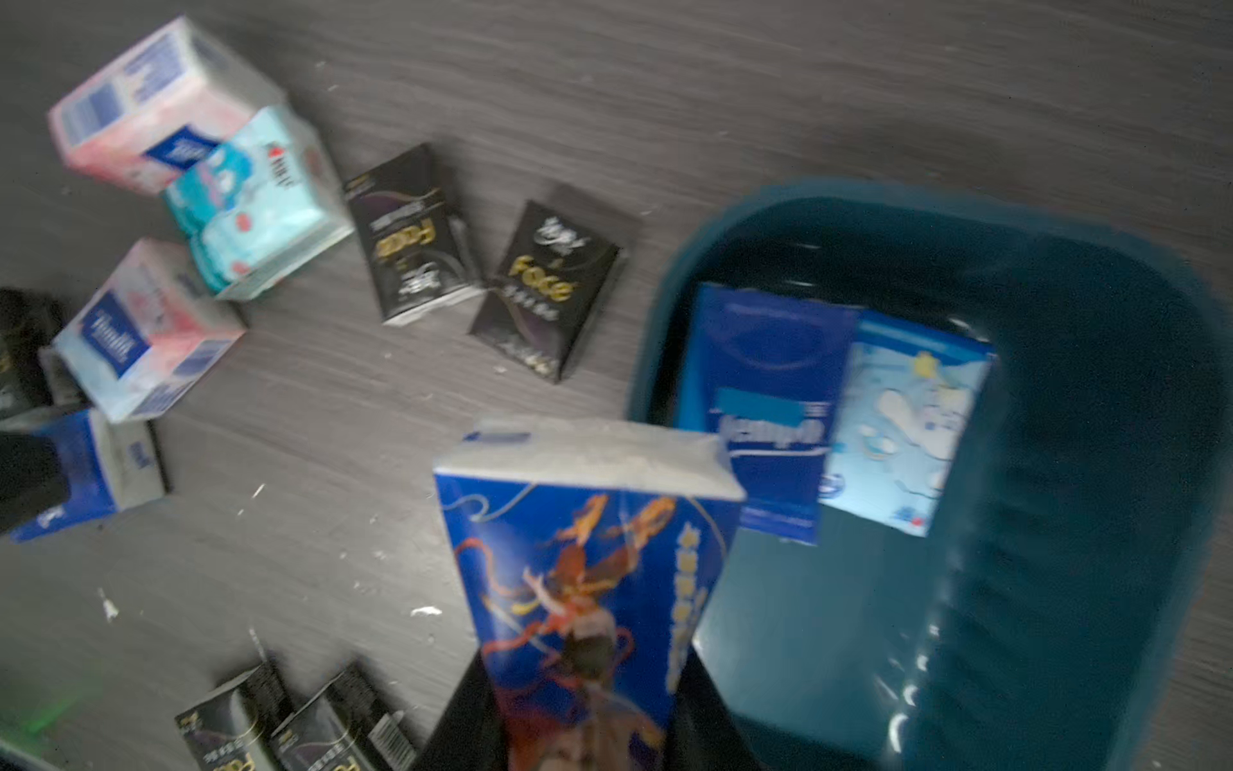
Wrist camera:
Query: Edge to edge, how wide is the light blue cartoon packet at (259, 210)? A rough figure will do.
Result: Roughly 7 cm
Query: Now determine: the dark teal storage box or the blue figure packet at (593, 512), which is farther from the camera?
Result: The dark teal storage box
